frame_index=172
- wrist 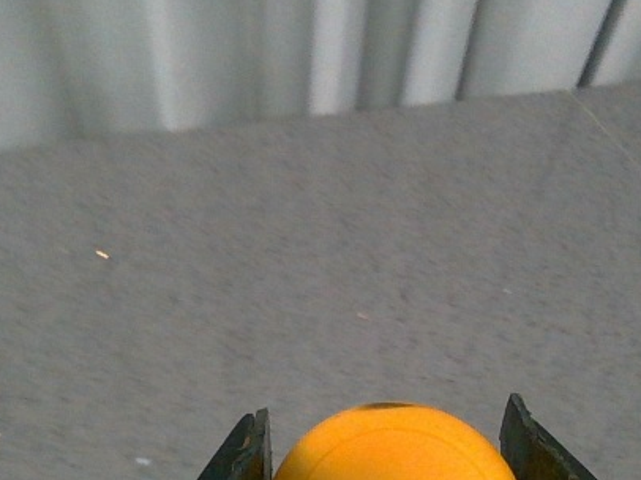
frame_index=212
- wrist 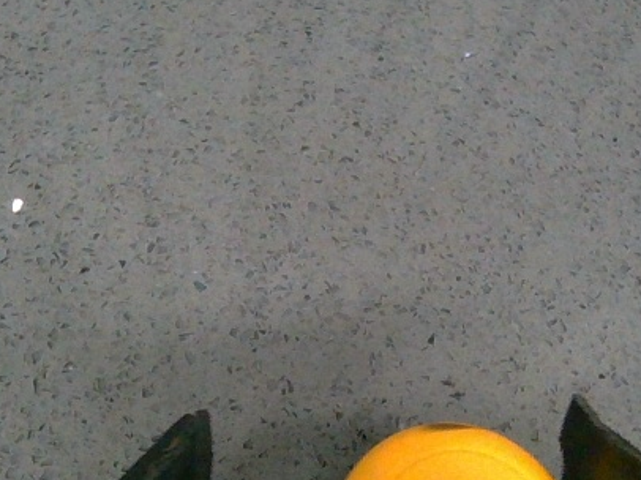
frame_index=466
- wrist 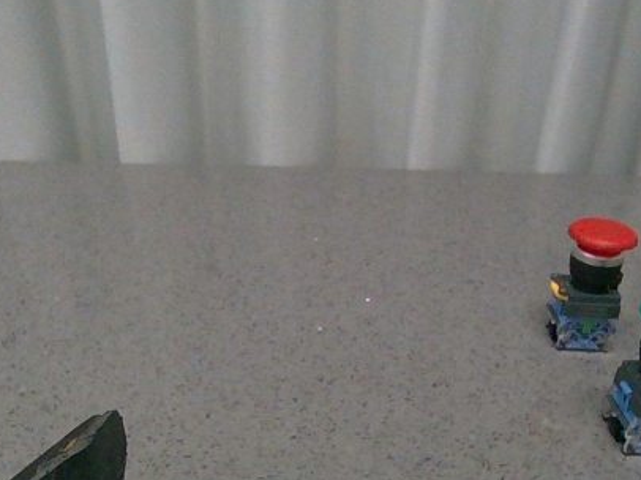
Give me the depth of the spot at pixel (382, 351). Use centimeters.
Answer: 37.8cm
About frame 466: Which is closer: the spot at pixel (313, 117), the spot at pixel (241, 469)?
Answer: The spot at pixel (241, 469)
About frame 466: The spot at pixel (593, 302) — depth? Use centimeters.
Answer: 36.7cm
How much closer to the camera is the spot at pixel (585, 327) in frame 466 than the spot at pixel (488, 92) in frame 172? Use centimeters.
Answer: 17.3cm
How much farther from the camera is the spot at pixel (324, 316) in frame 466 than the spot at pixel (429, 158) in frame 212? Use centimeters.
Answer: 18.9cm
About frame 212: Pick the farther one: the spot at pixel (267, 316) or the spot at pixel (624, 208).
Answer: The spot at pixel (624, 208)
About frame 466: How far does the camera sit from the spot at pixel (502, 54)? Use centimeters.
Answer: 66.7cm
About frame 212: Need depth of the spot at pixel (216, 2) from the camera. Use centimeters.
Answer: 24.8cm
